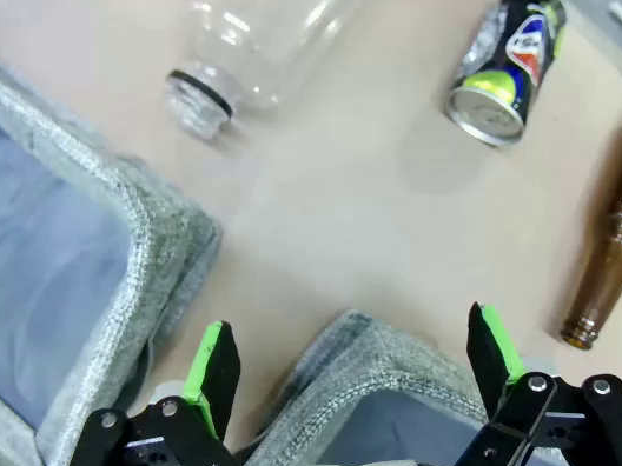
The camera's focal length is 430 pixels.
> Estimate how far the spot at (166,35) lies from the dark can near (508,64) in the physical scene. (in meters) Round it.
roughly 0.22 m
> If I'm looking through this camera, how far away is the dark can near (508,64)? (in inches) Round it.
roughly 9 in
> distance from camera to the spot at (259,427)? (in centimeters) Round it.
roughly 24 cm
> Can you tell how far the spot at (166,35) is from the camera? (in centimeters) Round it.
roughly 26 cm
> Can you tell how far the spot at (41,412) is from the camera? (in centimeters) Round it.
roughly 23 cm
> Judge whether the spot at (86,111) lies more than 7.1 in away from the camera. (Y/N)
Y
